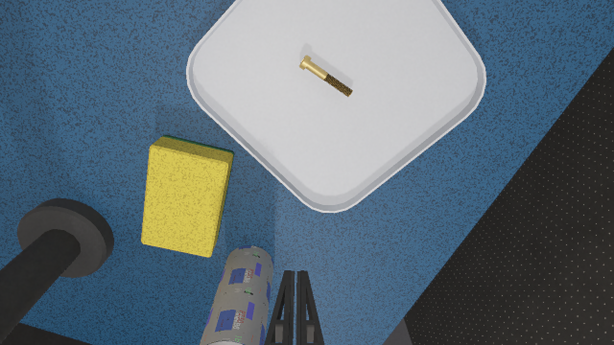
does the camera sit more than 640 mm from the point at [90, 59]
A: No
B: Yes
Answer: A
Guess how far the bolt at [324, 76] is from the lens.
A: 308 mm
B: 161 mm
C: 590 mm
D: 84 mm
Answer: A
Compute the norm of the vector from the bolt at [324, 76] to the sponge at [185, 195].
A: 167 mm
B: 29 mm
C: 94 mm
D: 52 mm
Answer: A
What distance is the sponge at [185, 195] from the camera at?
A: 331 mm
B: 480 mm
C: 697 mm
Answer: A
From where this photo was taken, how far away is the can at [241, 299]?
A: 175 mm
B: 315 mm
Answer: B
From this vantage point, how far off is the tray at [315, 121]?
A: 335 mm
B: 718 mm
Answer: A
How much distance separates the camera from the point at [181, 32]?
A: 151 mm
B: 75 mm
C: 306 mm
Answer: C
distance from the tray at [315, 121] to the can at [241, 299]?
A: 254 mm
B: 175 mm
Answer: B
